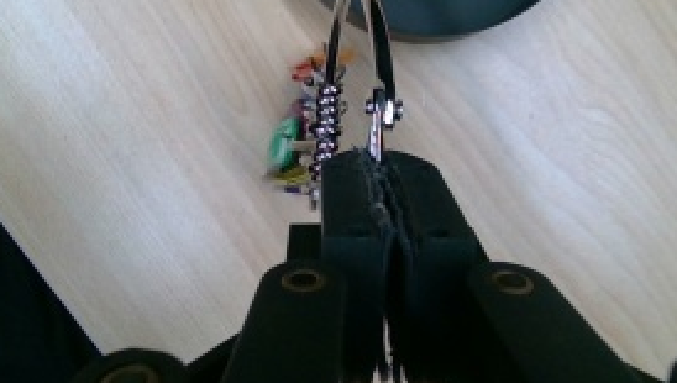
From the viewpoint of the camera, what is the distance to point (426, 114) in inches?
10.95

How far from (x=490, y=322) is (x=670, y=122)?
27.9 centimetres

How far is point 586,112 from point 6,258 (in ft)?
1.079

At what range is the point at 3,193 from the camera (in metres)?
0.272

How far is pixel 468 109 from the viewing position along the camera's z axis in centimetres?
27.9

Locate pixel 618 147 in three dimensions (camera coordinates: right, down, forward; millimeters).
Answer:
(150, -24, 288)

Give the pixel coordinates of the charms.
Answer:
(300, 134)

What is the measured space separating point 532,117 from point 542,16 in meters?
0.052

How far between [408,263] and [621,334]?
0.910 ft

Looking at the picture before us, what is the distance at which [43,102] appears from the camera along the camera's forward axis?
0.266m

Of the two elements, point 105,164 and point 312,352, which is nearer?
point 312,352

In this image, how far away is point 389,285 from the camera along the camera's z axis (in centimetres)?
8.8

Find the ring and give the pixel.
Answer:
(359, 67)

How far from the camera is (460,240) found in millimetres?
80

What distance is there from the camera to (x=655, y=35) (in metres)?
0.281

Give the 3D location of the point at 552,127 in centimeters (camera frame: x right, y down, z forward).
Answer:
(11.3, -3.4, 28.4)

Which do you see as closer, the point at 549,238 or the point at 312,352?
the point at 312,352

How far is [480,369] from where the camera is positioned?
2.77 inches

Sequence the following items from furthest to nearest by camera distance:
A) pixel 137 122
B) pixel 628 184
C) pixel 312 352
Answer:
pixel 628 184 > pixel 137 122 > pixel 312 352
